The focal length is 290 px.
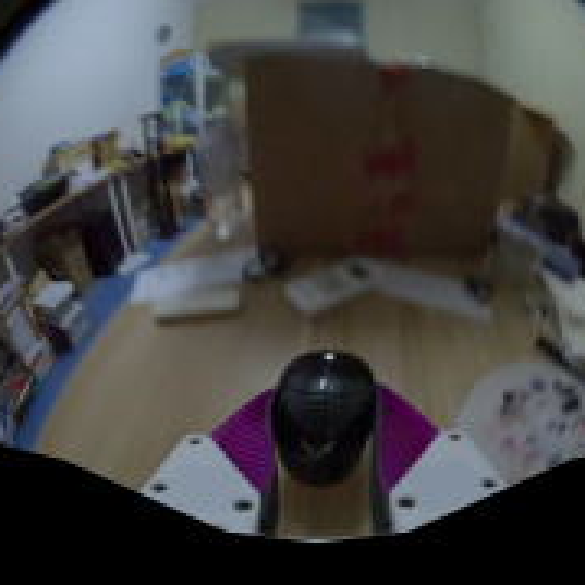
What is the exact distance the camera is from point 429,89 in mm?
283

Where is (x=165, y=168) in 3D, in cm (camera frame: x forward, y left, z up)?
(230.1, 121.7, 113.8)

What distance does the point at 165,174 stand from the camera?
7.567 ft

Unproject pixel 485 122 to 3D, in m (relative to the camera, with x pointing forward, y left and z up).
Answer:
(0.296, -0.284, 0.256)

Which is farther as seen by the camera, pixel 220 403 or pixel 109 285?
pixel 109 285

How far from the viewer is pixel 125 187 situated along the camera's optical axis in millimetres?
1961

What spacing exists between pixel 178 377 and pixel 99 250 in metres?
2.107

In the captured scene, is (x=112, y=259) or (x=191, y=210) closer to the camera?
(x=112, y=259)

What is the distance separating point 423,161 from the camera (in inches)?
13.75

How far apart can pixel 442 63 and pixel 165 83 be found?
11.260 ft

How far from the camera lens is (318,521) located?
0.155m

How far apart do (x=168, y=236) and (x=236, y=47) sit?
238.2 cm

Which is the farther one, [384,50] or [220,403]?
[384,50]

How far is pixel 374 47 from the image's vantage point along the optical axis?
7.850 ft

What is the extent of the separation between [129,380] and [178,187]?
9.293ft

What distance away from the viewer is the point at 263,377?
0.902ft

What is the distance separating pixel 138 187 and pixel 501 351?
2863mm

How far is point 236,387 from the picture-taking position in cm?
26.6

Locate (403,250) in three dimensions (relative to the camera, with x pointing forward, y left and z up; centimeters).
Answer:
(44.1, -18.1, 6.9)

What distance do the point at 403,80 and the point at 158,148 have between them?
256.1cm

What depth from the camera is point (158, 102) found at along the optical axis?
8.443 ft

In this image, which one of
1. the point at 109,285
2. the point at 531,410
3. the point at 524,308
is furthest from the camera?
the point at 109,285

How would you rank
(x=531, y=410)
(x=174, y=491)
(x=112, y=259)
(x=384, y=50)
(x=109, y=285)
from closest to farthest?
(x=174, y=491), (x=531, y=410), (x=109, y=285), (x=112, y=259), (x=384, y=50)
